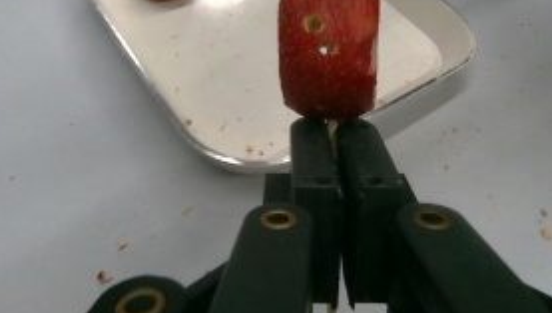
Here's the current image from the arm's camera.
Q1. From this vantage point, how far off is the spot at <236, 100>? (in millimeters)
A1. ~177 mm

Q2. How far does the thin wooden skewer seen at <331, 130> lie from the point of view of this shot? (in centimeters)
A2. ~9.3 cm

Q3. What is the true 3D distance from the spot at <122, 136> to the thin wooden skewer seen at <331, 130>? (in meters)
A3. ~0.099 m

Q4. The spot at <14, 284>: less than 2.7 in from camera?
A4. Nope

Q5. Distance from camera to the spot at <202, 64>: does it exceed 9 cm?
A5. Yep

